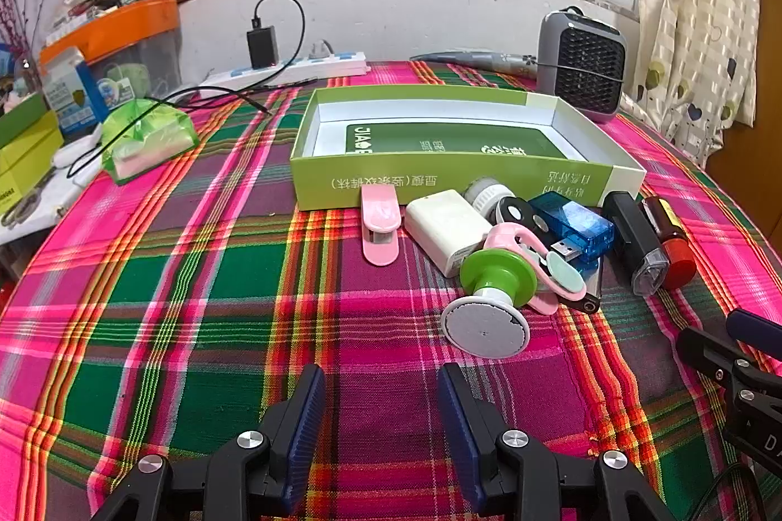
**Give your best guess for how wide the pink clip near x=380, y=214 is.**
It's about 1.7 cm across.

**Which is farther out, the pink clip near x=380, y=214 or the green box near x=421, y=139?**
That's the green box.

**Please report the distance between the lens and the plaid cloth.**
I'd say 15.4 cm.

